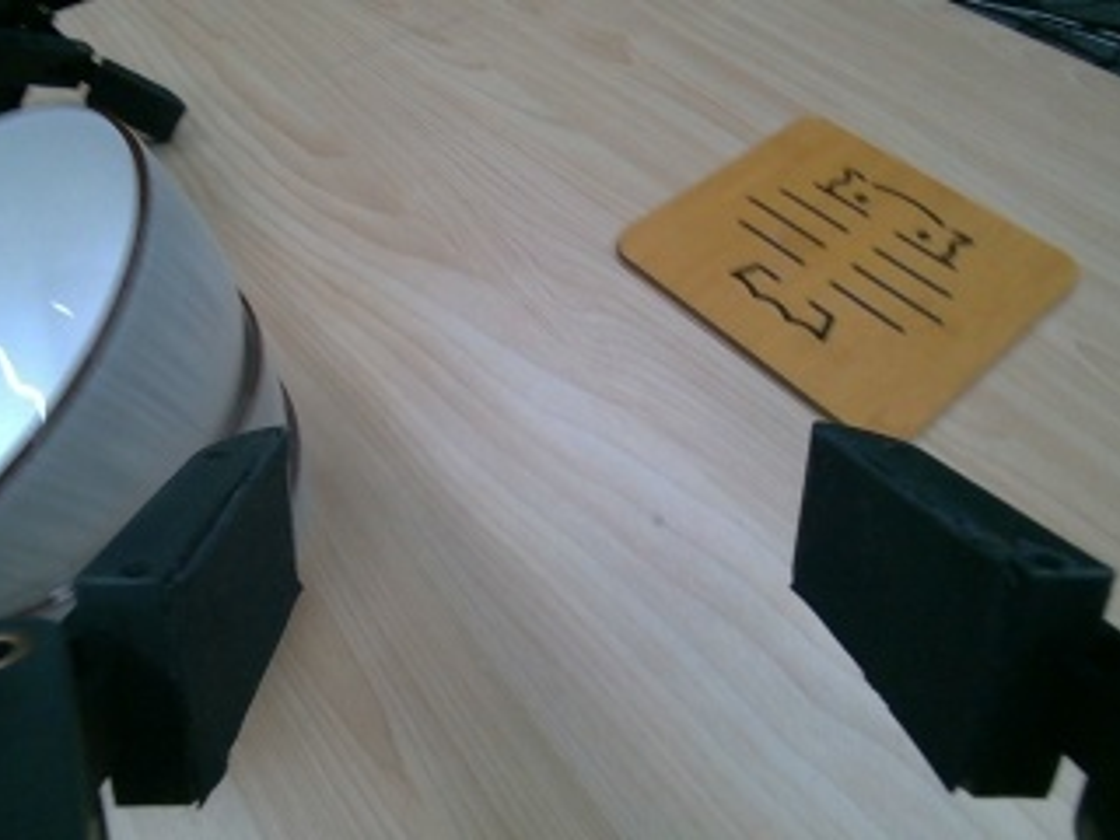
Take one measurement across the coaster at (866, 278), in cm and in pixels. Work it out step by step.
Real size ≈ 13.8 cm
Edge pixels: (725, 168), (988, 365)
Size in the image = √((988 − 725)² + (365 − 168)²) = 329 px
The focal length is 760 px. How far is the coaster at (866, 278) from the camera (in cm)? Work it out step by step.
Depth = focal length × real size ÷ size in the image = 760 × 13.8 ÷ 329 = 31.9 cm
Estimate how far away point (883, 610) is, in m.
0.084
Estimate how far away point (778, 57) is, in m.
0.404
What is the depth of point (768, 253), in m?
0.318
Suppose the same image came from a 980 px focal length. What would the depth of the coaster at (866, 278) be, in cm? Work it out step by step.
Depth = focal length × real size ÷ size in the image = 980 × 13.8 ÷ 329 = 41.1 cm
